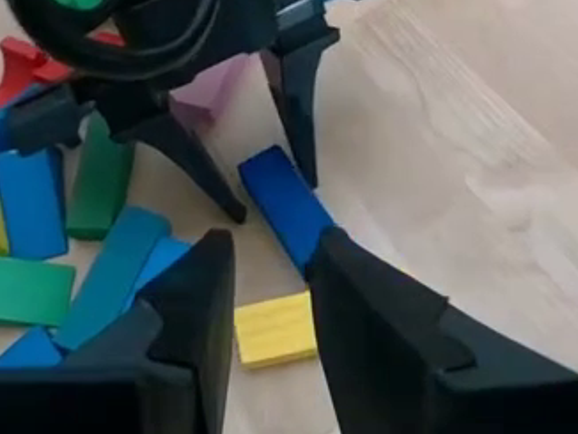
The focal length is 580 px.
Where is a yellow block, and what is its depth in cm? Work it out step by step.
Position in the image: (273, 323)
Edges: (269, 301), (282, 362)
Size in the image = sqrt((282 - 269)**2 + (362 - 301)**2) = 62 px
Real size ~ 2.5 cm
Distance = focal length * real size / size in the image = 580 * 2.5 / 62 = 23.4 cm
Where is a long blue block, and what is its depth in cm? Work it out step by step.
Position in the image: (293, 209)
Edges: (267, 221), (312, 191)
Size in the image = sqrt((312 - 267)**2 + (221 - 191)**2) = 54 px
Real size ~ 2.5 cm
Distance = focal length * real size / size in the image = 580 * 2.5 / 54 = 26.9 cm
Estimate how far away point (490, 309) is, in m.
0.242
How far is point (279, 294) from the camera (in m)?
0.260
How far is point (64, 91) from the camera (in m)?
0.242
